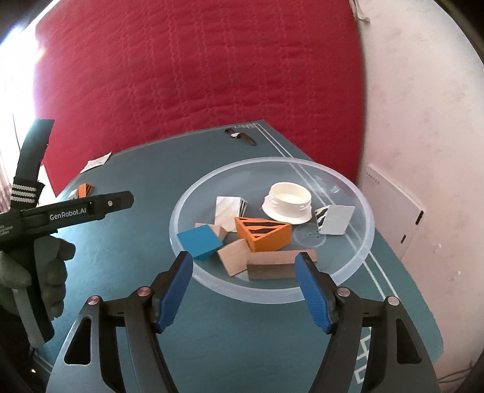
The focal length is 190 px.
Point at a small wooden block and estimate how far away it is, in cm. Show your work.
Pixel: (234, 255)
Opposite edges: (222, 264), (249, 250)
Apparent span = √((249 − 222)² + (264 − 250)²) = 30 px
True span ≈ 3.0 cm
Distance from the camera = focal length × true span / apparent span = 190 × 3.0 / 30 = 19.0 cm
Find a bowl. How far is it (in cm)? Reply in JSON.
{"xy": [249, 179], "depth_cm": 28.8}
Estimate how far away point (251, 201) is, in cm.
26.4
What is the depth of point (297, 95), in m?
0.612
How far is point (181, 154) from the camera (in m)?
0.456
